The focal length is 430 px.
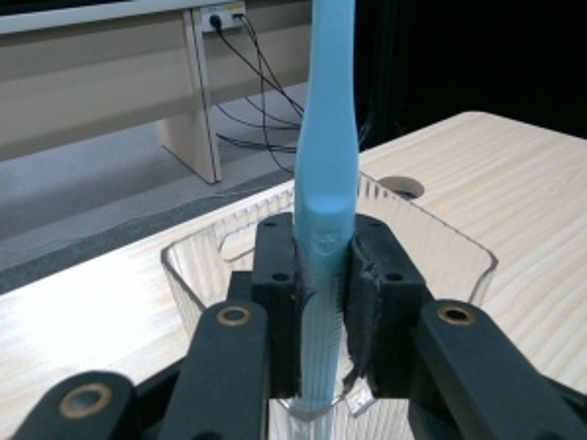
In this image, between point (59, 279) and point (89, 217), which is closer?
point (59, 279)

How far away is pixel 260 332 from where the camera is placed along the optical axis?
0.066m

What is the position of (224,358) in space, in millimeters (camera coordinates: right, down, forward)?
(-10, 20, 61)

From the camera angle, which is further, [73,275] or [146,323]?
[73,275]

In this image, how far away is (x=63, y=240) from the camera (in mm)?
1500

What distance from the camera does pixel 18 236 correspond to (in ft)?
5.009

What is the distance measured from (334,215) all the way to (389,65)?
132.6cm

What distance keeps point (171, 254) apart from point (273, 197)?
0.189 ft

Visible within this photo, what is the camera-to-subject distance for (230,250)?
0.196m

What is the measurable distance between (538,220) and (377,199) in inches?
9.31

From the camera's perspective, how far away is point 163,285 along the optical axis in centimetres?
33.0

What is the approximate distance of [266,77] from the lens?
1.645 m

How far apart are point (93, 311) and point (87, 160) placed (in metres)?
1.941

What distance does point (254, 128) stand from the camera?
1955 millimetres

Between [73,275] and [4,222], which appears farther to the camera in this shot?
[4,222]

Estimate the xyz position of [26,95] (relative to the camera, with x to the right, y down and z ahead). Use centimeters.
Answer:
(-81.2, -37.9, 126.8)

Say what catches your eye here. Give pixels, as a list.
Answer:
- toothbrush (326,130)

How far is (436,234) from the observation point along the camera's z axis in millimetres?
192
